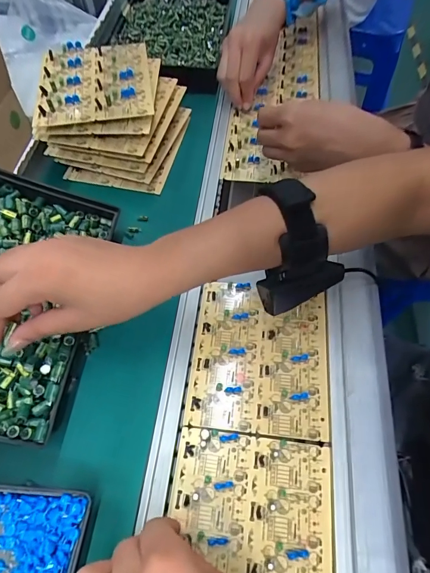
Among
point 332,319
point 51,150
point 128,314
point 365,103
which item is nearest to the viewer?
point 128,314

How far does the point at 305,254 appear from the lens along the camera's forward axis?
10.73 inches

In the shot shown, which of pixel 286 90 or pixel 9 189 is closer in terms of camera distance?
pixel 9 189

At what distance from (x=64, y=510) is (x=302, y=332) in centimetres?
23.3

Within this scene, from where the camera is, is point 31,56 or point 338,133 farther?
point 31,56

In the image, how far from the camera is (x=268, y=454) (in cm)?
29.3

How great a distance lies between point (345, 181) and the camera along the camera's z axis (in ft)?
0.874

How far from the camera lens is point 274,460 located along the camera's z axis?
0.290m

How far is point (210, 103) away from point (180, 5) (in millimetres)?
211

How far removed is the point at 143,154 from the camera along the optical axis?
0.395 m

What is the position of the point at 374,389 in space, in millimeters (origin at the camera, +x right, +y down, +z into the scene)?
(133, 86, 308)

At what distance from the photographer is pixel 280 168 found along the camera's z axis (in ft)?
1.463

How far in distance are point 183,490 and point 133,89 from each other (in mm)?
377

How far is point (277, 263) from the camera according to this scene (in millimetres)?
278

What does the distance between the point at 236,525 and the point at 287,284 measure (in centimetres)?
18.3

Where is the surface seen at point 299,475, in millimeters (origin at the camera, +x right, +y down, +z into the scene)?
(65, 146, 285)

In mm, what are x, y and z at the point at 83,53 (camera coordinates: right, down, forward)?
(-154, -272, 431)

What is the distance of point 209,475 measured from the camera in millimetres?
286

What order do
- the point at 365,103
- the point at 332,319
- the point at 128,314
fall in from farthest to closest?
the point at 365,103 > the point at 332,319 > the point at 128,314

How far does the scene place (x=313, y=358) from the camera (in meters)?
0.331

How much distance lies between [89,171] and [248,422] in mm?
325

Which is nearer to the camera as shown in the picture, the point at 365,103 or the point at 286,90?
the point at 286,90

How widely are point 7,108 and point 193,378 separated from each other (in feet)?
1.626
